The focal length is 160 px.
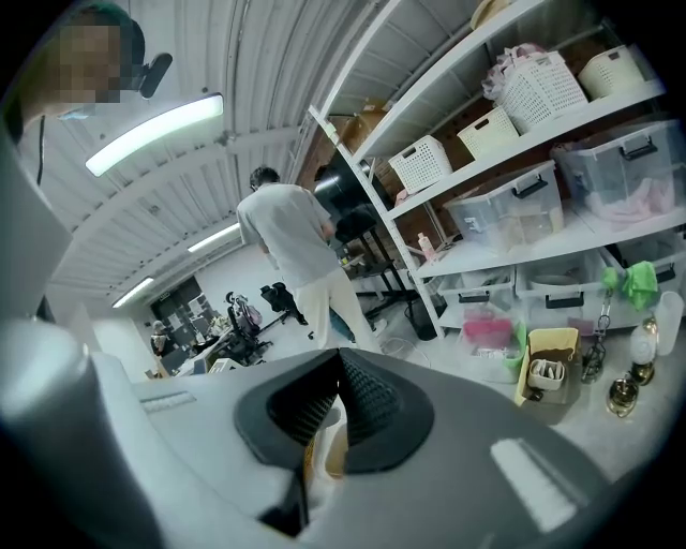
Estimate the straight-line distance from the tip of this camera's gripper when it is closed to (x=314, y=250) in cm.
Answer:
83.0

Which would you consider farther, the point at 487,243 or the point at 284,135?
the point at 284,135

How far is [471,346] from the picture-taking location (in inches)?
30.22

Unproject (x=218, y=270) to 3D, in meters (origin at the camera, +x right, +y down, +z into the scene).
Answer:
(-3.632, 0.020, 4.167)

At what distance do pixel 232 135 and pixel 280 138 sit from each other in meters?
0.828

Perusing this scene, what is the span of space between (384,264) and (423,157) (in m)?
1.060

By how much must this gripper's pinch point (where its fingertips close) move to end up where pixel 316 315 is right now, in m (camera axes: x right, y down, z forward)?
(-0.135, 0.222, 0.843)

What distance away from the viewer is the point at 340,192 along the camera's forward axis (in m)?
1.369

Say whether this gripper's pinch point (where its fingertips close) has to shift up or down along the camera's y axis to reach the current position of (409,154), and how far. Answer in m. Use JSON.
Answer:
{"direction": "up", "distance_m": 0.616}

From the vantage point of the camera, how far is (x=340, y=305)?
0.995 m

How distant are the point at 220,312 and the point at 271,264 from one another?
82.98 inches

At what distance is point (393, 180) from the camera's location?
1.426m

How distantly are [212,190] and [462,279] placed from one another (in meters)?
3.334

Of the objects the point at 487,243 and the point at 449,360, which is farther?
the point at 449,360

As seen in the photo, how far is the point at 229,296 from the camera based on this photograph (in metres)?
2.024

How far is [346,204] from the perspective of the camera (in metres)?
1.406

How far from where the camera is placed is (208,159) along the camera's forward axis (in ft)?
4.368

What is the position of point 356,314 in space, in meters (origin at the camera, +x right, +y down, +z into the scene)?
(0.103, 0.286, 1.015)

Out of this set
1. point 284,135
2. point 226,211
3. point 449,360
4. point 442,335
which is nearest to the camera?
point 449,360

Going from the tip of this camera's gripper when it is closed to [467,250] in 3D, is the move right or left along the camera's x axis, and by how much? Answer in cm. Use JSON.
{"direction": "right", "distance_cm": 73.9}

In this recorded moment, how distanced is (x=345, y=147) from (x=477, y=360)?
1.423 metres

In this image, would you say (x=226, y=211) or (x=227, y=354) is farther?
(x=226, y=211)

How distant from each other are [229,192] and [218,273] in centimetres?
288.2

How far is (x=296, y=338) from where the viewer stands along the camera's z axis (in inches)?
108.89

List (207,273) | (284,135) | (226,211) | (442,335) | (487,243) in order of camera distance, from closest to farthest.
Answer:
(487,243)
(442,335)
(284,135)
(226,211)
(207,273)

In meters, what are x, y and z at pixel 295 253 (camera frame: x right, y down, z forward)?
(-0.246, -0.090, 0.868)

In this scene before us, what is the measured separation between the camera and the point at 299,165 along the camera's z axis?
2.287 metres
